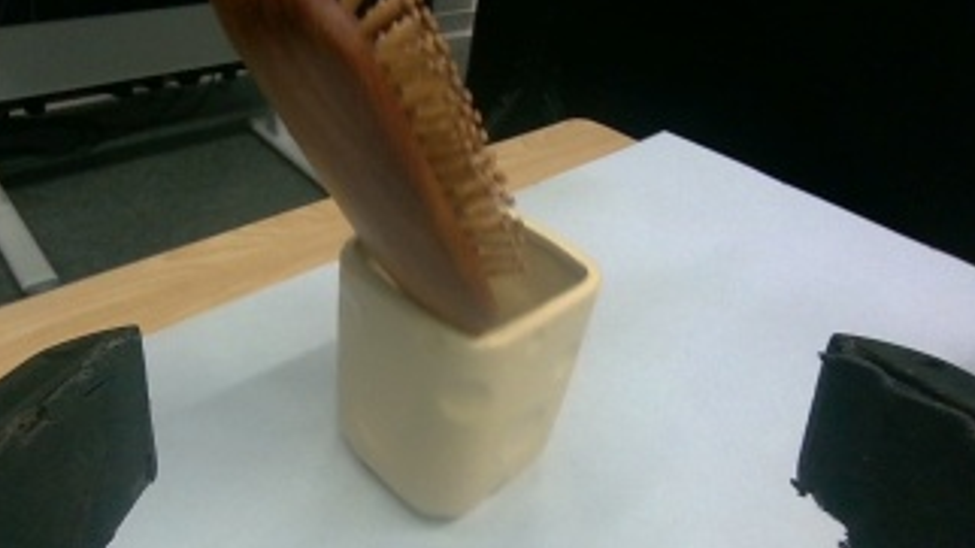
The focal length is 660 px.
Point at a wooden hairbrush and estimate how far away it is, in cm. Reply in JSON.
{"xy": [355, 74], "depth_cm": 14.8}
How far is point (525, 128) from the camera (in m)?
1.595
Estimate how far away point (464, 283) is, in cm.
20.0
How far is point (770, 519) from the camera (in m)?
0.309
